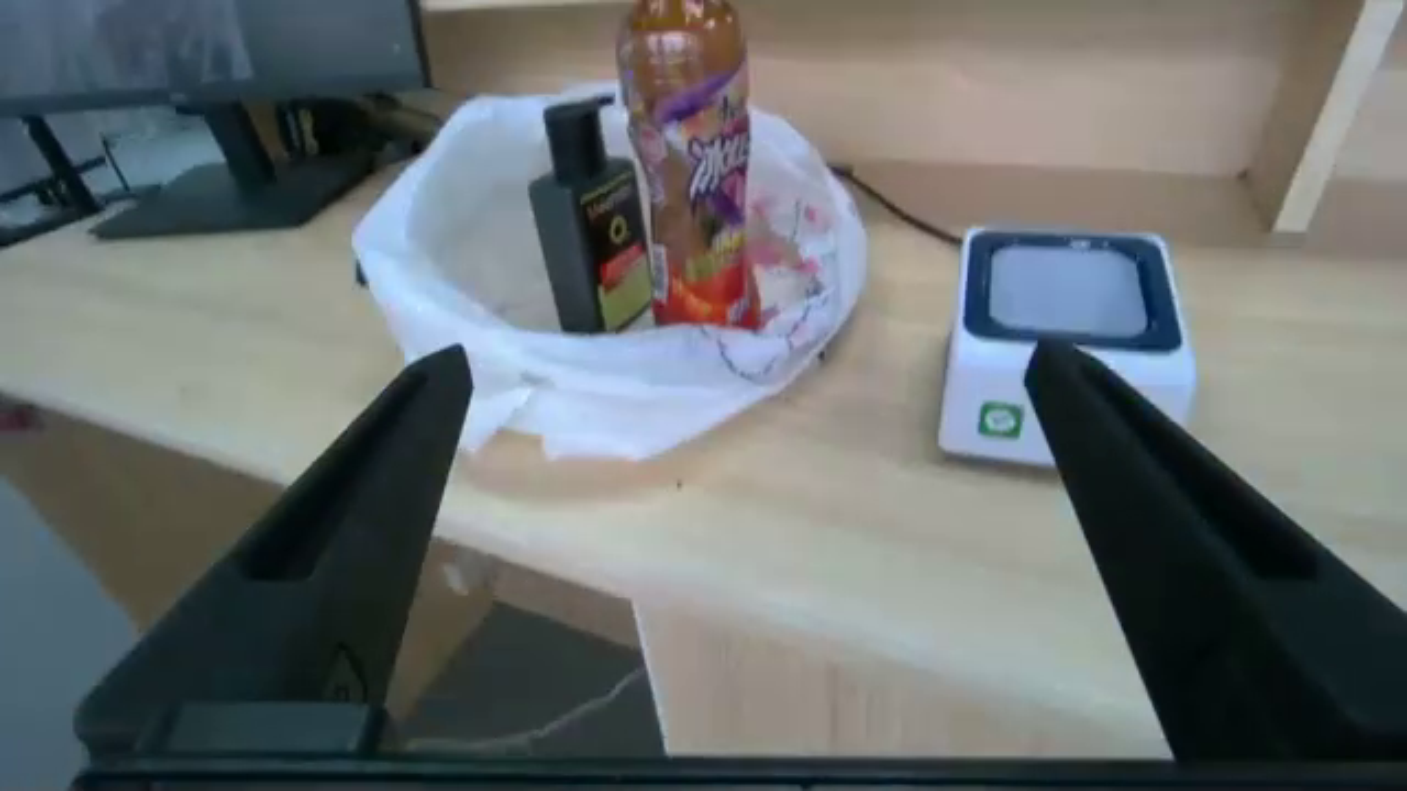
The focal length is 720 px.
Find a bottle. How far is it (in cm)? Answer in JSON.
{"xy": [682, 53], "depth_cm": 32.4}
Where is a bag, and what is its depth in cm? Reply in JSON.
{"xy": [623, 394], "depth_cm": 36.0}
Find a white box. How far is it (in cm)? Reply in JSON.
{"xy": [1071, 286], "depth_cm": 33.5}
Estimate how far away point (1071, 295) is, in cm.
33.1
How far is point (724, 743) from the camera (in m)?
0.390
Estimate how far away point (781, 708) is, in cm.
34.1
